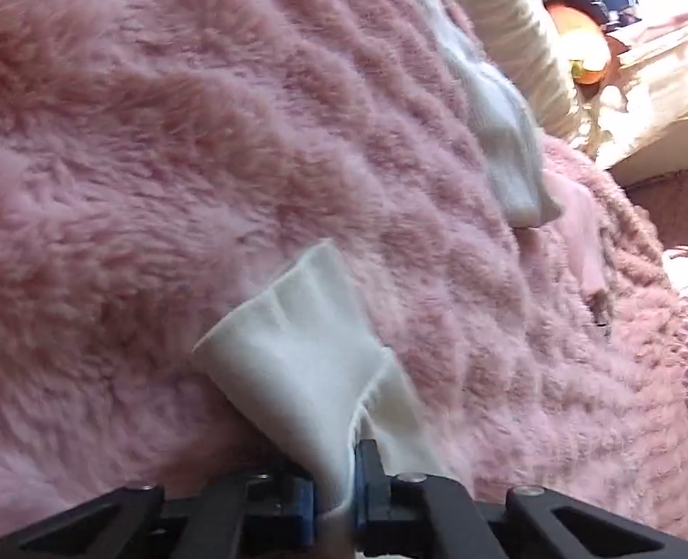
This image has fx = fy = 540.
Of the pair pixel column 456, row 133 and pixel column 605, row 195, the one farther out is pixel column 605, row 195.
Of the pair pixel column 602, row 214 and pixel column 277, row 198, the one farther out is pixel column 602, row 214.
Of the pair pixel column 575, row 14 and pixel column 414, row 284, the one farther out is pixel column 575, row 14.
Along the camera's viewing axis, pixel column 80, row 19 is 121 millimetres out.
